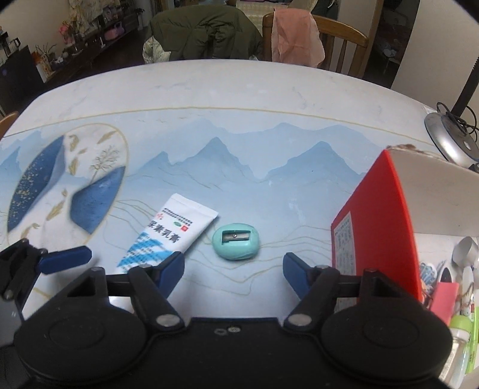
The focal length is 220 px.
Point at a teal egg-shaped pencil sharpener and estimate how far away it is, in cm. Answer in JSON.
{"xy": [236, 241], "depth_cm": 18.2}
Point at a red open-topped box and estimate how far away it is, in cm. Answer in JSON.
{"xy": [377, 215], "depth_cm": 11.9}
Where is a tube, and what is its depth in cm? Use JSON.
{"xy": [177, 230], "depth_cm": 18.8}
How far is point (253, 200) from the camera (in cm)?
22.5
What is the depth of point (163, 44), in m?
0.87
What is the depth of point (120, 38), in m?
2.76
